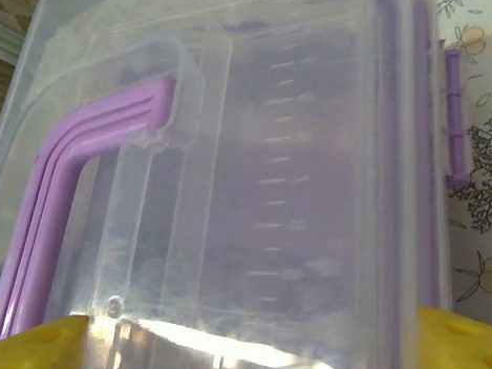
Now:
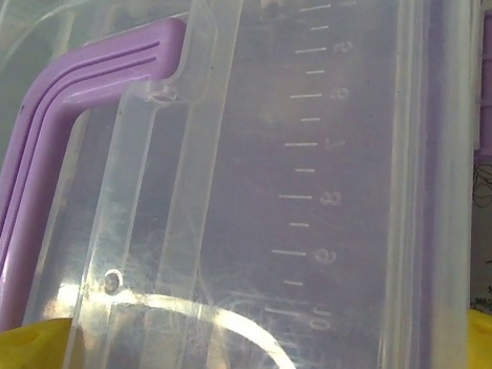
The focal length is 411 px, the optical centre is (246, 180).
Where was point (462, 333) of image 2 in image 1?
on the gripper
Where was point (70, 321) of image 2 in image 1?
on the gripper
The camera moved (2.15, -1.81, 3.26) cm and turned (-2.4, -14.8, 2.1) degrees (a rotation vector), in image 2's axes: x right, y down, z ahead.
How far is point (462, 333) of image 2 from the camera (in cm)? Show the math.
Same point in image 1: it moves with the camera, so can't triangulate
Depth ≈ 7.5 cm
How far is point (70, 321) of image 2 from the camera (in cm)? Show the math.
Same point in image 1: it moves with the camera, so can't triangulate
Depth ≈ 9.0 cm
